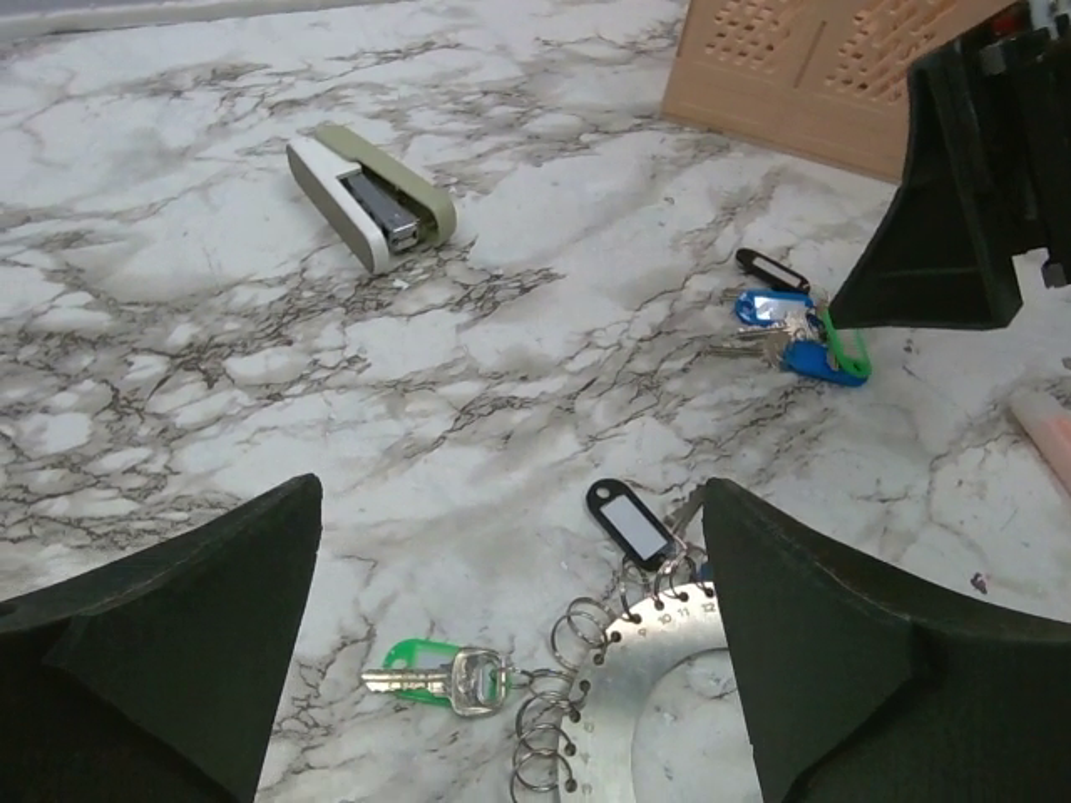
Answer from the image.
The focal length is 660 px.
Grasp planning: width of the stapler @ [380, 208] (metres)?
Probably around 0.051 m.
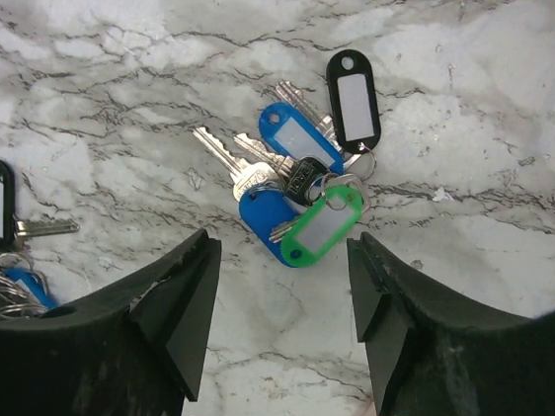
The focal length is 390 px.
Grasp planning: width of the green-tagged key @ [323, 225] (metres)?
Probably around 0.022 m.
